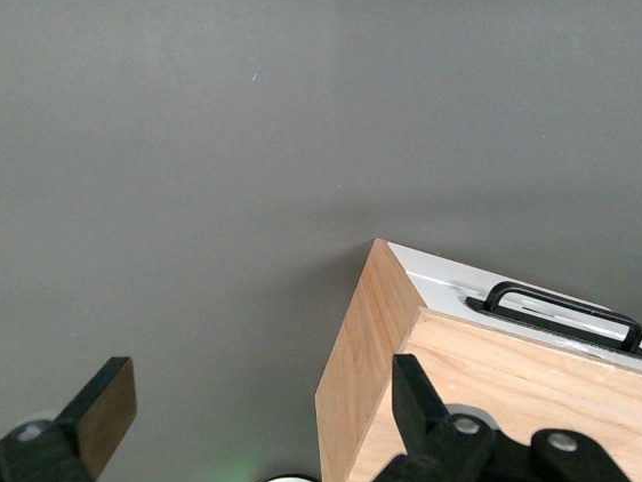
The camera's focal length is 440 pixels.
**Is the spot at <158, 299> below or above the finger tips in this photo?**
above

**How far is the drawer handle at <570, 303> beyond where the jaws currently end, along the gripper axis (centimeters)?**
around 26.5 centimeters

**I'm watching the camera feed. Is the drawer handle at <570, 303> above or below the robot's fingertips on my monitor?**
above

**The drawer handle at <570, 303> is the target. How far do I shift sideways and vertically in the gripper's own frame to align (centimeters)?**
right by 28.4 centimeters, down by 4.6 centimeters

